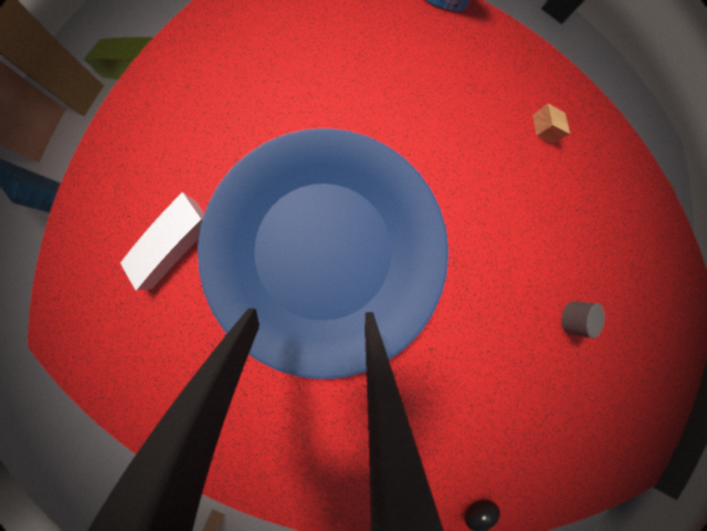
Q: distance from camera to the plate seen at (323, 250)? Reply in plain English.
A: Roughly 205 mm from the viewpoint.
Q: Estimate depth: the cylinder seen at (583, 319). Reply in plain English.
A: Estimated at 197 mm.
Q: what depth is the ball seen at (482, 516) at
Reply in plain English.
A: 180 mm or so.
Q: Estimate depth: the block seen at (164, 242). Reply in plain English.
A: Close to 174 mm.
